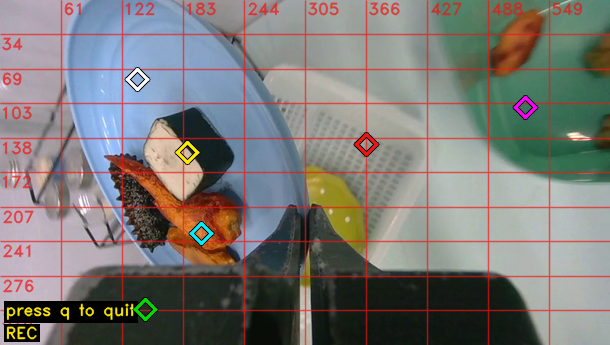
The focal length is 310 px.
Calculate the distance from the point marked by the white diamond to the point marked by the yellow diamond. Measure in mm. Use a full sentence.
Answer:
The distance of the point marked by the white diamond from the point marked by the yellow diamond is about 67 millimetres.
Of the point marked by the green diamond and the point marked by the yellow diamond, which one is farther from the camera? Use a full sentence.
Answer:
Of the point marked by the yellow diamond and the point marked by the green diamond, the more remote from the camera is the point marked by the yellow diamond.
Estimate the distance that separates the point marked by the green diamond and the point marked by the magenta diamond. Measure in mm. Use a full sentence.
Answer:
Between the point marked by the green diamond and the point marked by the magenta diamond, the distance is 441 millimetres.
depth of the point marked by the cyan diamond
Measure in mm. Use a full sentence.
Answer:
The distance between the camera and the point marked by the cyan diamond comes out to 188 millimetres.
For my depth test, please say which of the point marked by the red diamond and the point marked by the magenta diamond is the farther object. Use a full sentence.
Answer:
Between the point marked by the red diamond and the point marked by the magenta diamond, the more distant from the lens is the point marked by the red diamond.
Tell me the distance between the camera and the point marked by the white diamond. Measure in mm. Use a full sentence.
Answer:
The z-distance from the camera to the point marked by the white diamond is 187 millimetres.
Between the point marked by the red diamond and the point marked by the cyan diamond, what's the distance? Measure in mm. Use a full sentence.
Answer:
A straight line from the point marked by the red diamond to the point marked by the cyan diamond would be 335 millimetres long.
